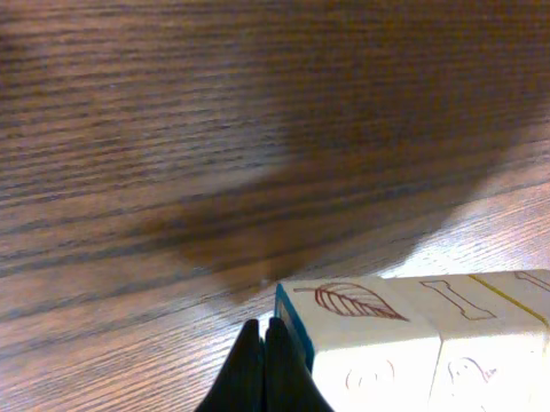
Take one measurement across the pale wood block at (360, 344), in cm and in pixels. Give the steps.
Physical span: about 3.1 cm
Opposite edges: (299, 346), (438, 343)
Span in the image = sqrt((438 - 299)^2 + (346 - 343)^2) = 139 px
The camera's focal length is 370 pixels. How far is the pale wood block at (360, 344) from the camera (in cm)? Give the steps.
Distance = focal length * physical span / span in the image = 370 * 3.1 / 139 = 8.3 cm
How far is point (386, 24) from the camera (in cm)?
9.6
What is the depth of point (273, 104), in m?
0.091
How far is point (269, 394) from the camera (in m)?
0.063
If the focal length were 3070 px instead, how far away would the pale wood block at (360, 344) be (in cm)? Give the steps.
Distance = focal length * physical span / span in the image = 3070 * 3.1 / 139 = 68.5 cm
